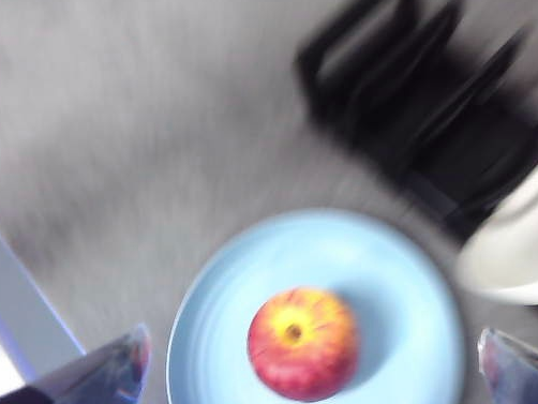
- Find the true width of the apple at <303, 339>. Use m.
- roughly 0.068 meters
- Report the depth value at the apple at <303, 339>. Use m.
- roughly 0.284 meters
